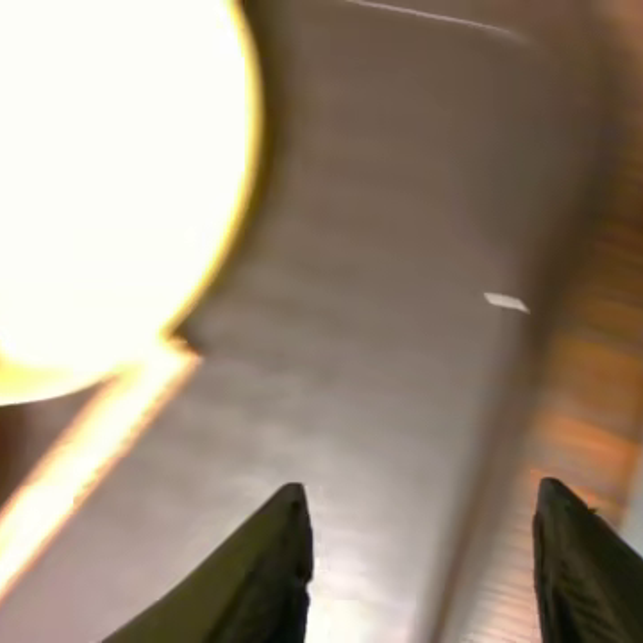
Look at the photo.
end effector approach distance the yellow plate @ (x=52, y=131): 15.4 cm
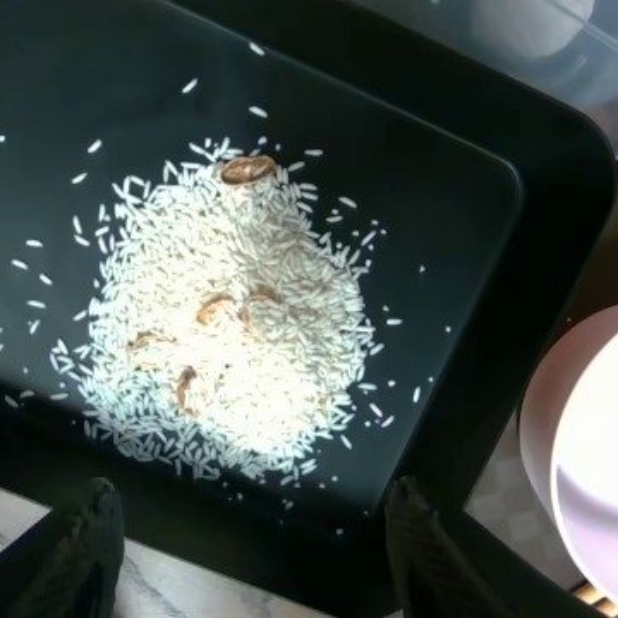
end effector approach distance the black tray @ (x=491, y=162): 14.7 cm
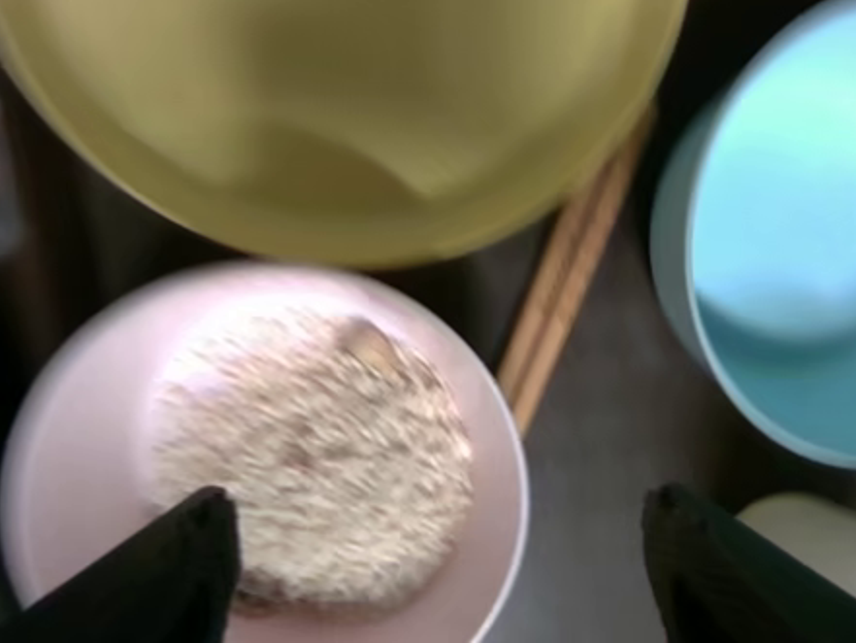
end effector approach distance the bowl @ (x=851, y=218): 12.4 cm
